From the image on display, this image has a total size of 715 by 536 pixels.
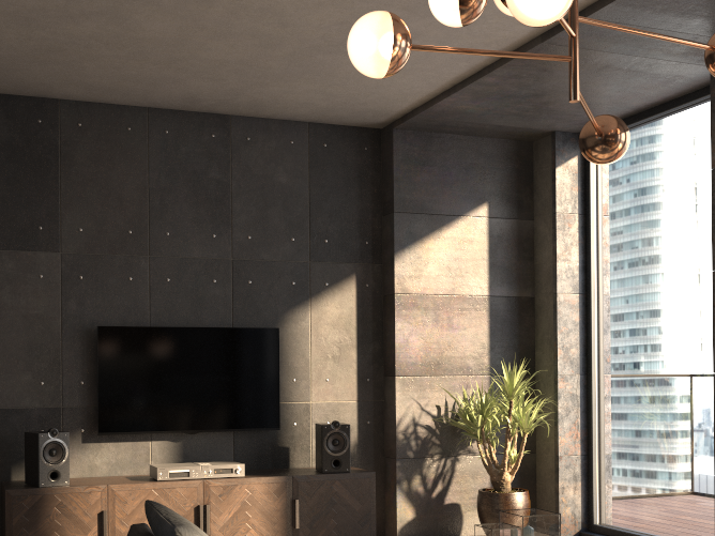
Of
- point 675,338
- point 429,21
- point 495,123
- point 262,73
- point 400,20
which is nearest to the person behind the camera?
point 400,20

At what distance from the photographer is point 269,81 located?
607 centimetres

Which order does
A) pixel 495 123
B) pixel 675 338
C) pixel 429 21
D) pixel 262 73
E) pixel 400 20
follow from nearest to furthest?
pixel 400 20 < pixel 429 21 < pixel 262 73 < pixel 675 338 < pixel 495 123

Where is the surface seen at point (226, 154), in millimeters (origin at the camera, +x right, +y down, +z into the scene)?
(-923, -790, 6731)

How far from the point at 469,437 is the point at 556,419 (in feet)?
2.12

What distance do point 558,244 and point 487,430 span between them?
150 centimetres

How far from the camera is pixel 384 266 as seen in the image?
709cm

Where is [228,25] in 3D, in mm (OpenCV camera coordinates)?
(-681, -1267, 5114)

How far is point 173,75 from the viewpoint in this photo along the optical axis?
5.90m

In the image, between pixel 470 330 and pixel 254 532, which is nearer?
pixel 254 532

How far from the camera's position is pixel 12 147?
20.2ft

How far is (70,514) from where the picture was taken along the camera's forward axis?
5526 millimetres

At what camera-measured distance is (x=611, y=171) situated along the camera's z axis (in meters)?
7.06

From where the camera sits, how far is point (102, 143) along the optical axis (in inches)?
252

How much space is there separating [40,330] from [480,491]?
323 cm

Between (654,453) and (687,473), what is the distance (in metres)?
0.33

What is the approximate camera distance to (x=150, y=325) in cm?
638

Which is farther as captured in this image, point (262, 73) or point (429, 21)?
point (262, 73)

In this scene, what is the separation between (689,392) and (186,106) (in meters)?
3.85

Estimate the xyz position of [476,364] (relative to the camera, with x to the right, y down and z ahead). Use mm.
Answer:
(898, 726, 7130)

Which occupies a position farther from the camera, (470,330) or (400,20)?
(470,330)

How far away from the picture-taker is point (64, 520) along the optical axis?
18.1 feet

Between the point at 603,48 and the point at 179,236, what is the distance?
9.71ft
